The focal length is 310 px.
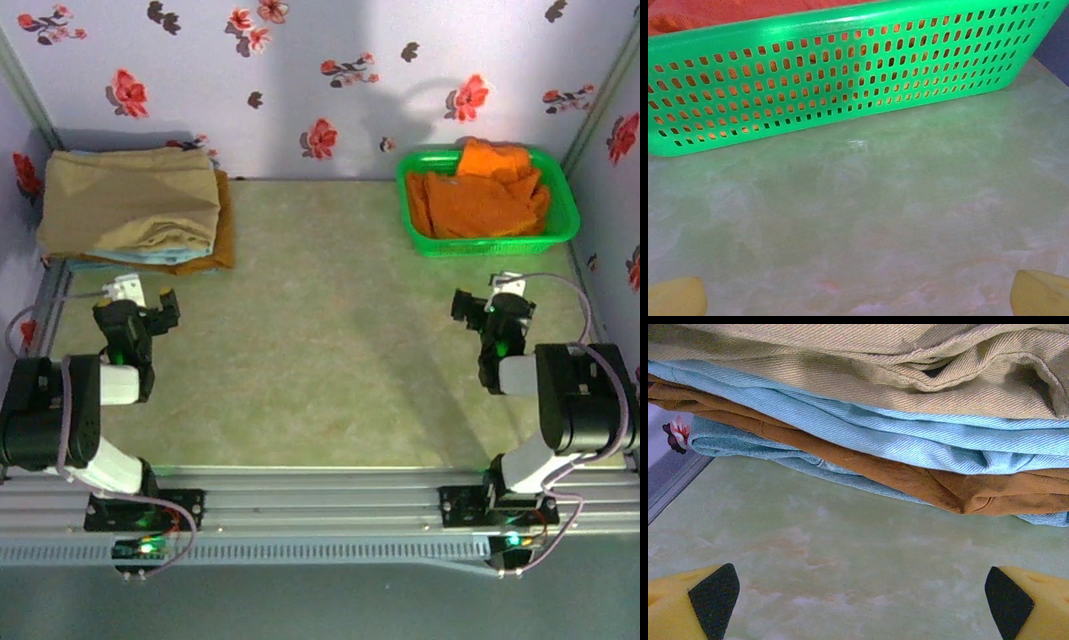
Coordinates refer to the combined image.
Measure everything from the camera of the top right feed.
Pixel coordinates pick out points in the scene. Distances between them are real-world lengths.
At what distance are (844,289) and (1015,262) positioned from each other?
9.1 cm

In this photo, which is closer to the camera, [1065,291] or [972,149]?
[1065,291]

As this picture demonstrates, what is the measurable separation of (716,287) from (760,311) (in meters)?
0.028

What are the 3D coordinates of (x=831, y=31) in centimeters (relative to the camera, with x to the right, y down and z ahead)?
(-1.3, -5.8, 14.3)

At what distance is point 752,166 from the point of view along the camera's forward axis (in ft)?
0.689

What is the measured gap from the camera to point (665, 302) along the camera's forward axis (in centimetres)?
7.5

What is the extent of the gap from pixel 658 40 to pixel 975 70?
192mm

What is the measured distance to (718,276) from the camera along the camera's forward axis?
6.22 inches

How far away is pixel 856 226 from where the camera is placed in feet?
0.582

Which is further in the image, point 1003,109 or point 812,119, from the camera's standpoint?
point 1003,109

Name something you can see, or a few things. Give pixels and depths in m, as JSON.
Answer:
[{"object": "green basket", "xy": [834, 65], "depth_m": 0.177}]

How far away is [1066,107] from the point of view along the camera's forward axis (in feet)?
0.812

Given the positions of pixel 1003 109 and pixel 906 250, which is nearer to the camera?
pixel 906 250

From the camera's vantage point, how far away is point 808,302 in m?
0.149

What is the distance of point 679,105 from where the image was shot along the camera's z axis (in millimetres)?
170

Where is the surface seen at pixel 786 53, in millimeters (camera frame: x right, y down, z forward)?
(-37, -54, 159)

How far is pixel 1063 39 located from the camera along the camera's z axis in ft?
1.055

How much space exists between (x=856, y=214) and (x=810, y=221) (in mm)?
27
